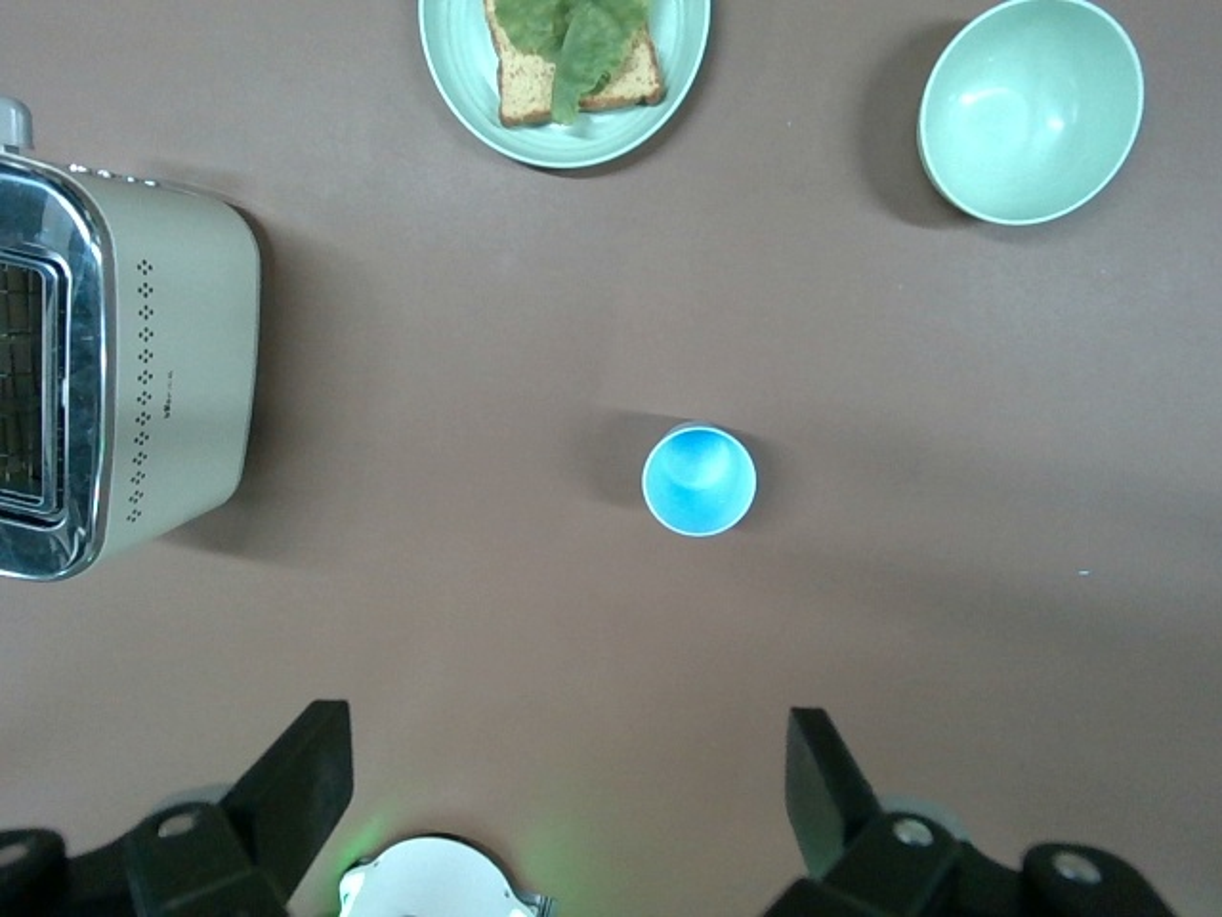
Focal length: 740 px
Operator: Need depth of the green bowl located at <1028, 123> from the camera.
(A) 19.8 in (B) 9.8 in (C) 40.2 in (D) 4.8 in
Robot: A
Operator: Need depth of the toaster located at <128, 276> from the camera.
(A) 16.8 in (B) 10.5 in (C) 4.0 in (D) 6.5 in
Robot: A
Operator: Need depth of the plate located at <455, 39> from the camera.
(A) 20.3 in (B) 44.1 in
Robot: A
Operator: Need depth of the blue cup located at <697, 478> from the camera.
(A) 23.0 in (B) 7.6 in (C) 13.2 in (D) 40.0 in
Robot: A
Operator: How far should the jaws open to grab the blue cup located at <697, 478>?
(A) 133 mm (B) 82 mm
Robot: B
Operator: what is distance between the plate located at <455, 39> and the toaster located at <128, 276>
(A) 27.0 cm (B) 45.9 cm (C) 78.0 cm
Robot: A
